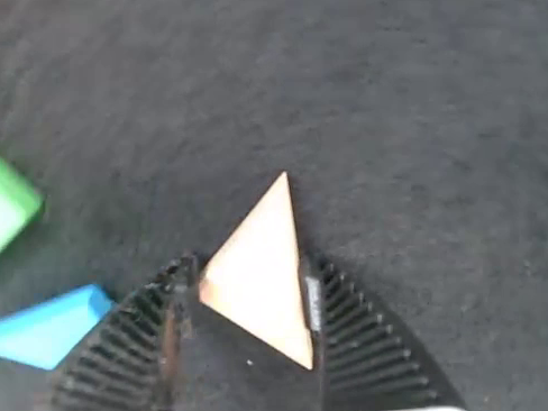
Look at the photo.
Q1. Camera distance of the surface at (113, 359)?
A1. about 3.7 inches

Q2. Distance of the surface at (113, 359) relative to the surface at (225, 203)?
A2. about 1.6 inches

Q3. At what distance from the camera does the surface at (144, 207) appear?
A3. about 4.5 inches

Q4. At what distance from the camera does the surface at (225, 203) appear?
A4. about 4.5 inches

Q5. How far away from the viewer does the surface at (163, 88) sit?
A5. about 4.1 inches

